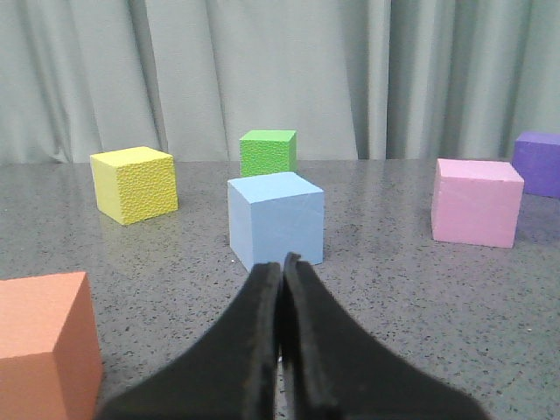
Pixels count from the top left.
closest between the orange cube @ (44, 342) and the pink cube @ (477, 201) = orange cube
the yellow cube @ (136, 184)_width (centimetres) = 8.6
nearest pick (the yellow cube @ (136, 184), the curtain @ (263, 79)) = yellow cube
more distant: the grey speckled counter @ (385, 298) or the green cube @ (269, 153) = green cube
